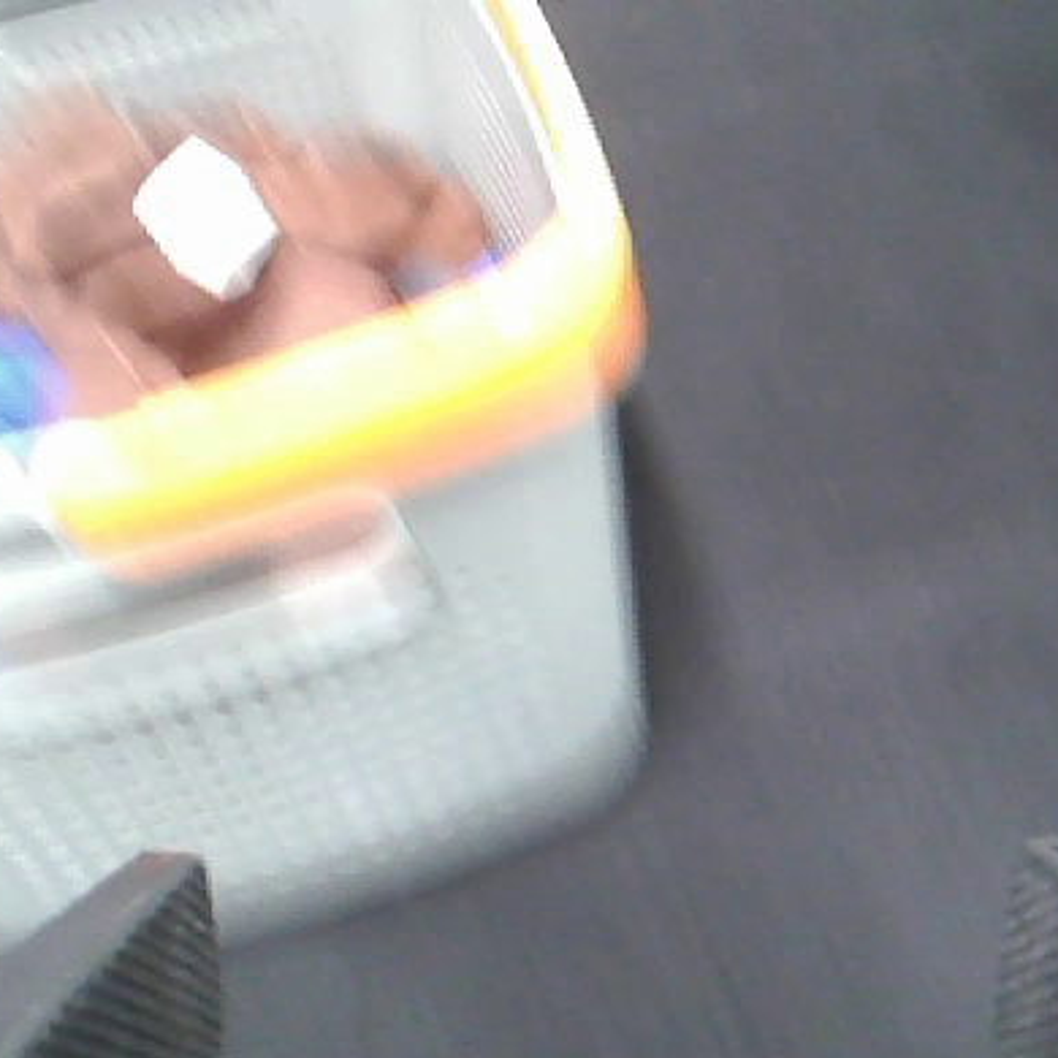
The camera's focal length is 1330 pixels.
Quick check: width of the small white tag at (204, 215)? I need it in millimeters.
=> 52
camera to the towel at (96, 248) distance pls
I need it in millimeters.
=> 472
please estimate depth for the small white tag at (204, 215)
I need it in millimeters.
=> 455
